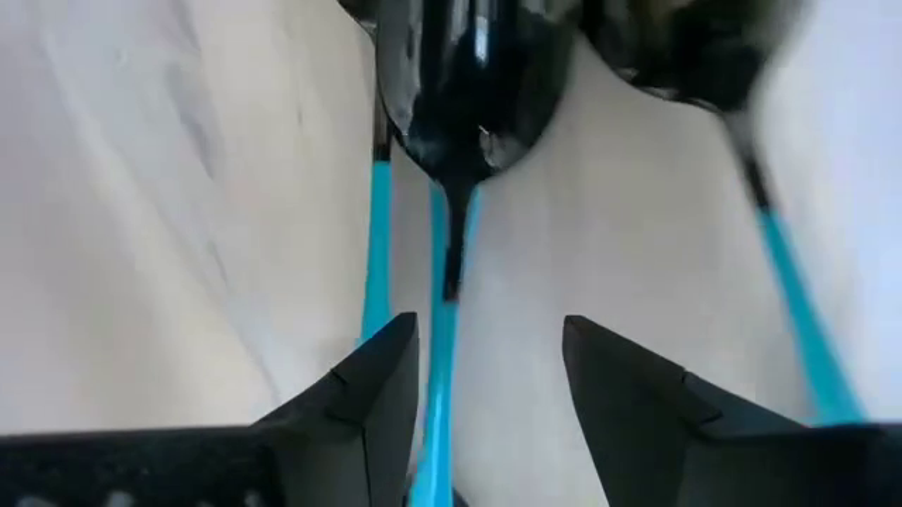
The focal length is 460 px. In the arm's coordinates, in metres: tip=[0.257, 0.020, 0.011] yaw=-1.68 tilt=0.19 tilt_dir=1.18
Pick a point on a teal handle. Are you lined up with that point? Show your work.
Teal handle: at (835, 399)
Going straight down, the gripper lands at: (511, 296)
Offset right in the image ≈ 0.089 m
Offset up in the image ≈ -0.024 m
Image right, in the arm's axes = (cos(yaw), sin(yaw)) = (cos(-1.68), sin(-1.68)) = (-0.109, -0.994)
Image up, in the arm's axes = (-sin(yaw), cos(yaw)) = (0.994, -0.109)
Move = offset right · image right + offset up · image up = 0.089 · (-0.109, -0.994) + (-0.024) · (0.994, -0.109) = (-0.034, -0.086) m
Target = tip + move = (0.257, 0.020) + (-0.034, -0.086) = (0.223, -0.066) m
Length of the move = √((-0.034)² + (-0.086)²) = 0.092 m
Lined up (within 0.02 m)? 0.092 ≥ 0.02, so no
